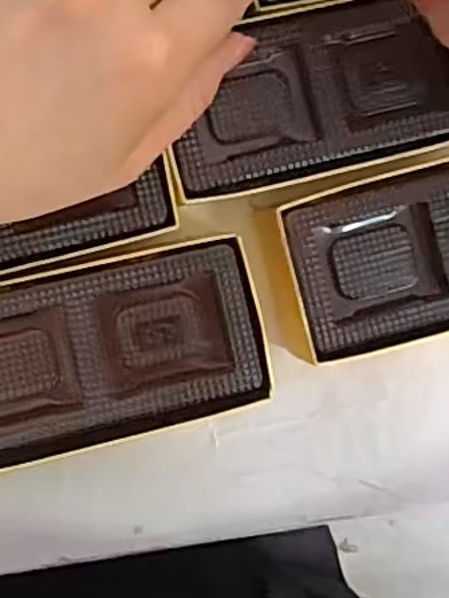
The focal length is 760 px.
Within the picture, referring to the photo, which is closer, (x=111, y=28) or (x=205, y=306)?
(x=111, y=28)

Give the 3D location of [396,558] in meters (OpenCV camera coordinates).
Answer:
(0.212, 0.321, 1.049)

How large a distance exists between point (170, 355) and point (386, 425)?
95mm

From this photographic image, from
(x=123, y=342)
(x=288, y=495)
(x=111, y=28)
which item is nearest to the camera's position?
(x=111, y=28)

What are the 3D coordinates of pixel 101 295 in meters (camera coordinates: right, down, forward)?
(-0.041, -0.002, 0.250)

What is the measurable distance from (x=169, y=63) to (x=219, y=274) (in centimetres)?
8.3

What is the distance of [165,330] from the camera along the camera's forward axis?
0.257 m

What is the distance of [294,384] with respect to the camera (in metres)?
0.296

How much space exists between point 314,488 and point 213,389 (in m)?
0.066

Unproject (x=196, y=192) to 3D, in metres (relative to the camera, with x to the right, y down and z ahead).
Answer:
(-0.010, -0.036, 0.251)

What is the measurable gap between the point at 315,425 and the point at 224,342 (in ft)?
0.202

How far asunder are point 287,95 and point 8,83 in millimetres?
109

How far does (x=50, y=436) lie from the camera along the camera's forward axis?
9.99 inches

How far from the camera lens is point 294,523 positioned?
300 mm

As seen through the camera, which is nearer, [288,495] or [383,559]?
[288,495]

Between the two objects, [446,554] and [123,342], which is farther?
[446,554]

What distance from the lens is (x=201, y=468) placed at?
0.952 feet

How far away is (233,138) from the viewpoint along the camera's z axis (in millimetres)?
257

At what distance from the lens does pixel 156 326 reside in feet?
0.841

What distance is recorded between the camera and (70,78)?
0.183 m

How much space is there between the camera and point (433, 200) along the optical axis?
268 millimetres

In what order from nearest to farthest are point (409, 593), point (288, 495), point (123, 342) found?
1. point (123, 342)
2. point (288, 495)
3. point (409, 593)

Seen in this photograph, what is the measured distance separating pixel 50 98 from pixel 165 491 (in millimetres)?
159
